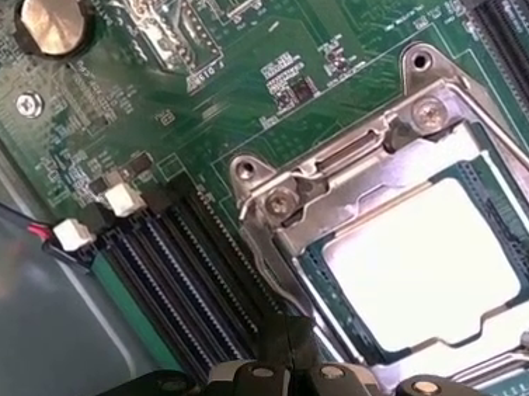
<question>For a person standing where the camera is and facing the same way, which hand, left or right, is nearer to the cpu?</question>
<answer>right</answer>
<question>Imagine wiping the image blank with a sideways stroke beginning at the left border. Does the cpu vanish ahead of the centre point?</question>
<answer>no</answer>
